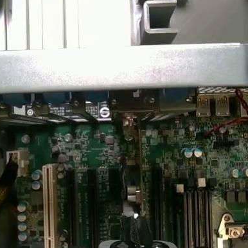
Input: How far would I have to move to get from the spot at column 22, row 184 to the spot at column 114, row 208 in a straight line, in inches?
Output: 3.7 inches
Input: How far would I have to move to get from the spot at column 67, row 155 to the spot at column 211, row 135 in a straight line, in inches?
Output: 5.5 inches
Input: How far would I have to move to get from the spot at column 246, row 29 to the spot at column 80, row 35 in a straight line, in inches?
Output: 6.8 inches
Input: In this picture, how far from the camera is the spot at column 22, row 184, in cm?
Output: 24.1 centimeters
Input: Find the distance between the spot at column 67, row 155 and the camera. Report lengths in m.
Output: 0.244 meters
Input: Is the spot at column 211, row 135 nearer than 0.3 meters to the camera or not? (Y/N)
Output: Y
